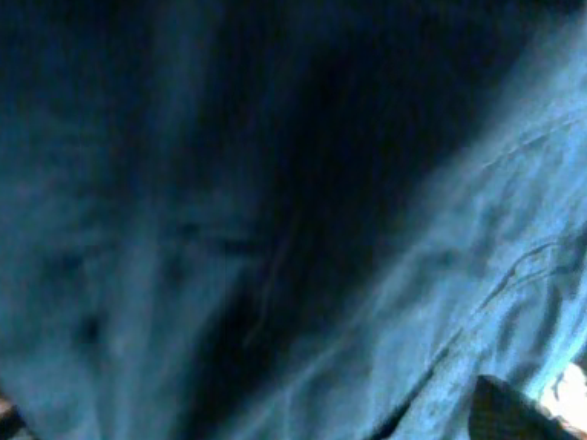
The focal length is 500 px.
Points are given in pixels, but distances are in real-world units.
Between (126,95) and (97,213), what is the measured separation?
1.9 centimetres

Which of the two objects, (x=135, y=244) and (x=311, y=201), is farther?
(x=311, y=201)

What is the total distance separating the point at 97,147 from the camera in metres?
0.072

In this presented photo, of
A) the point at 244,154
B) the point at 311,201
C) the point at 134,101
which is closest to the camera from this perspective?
the point at 134,101

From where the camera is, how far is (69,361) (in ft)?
0.280

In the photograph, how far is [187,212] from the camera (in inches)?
3.54

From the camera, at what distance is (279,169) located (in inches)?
4.02

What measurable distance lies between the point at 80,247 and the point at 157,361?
33 millimetres

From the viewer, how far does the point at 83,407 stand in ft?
0.299

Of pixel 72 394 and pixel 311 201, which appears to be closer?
pixel 72 394

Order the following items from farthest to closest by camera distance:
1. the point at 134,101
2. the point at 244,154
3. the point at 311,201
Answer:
the point at 311,201
the point at 244,154
the point at 134,101

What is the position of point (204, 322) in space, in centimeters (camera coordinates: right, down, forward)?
(-1.9, 2.2, 10.5)

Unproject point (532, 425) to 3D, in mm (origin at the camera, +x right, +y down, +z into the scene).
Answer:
(35, 30, 73)

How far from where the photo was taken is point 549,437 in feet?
0.226

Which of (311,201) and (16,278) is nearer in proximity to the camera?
(16,278)

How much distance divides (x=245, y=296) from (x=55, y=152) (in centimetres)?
5.5

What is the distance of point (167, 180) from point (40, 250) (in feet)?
0.075

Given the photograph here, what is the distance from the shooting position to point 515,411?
0.077 metres

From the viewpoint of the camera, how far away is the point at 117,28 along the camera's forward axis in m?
0.066

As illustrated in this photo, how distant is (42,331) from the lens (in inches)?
3.14

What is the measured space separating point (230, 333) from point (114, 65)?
0.066 m

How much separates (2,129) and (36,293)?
0.088 ft

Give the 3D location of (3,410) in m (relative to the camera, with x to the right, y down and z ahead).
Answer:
(-0.050, 0.033, 0.083)
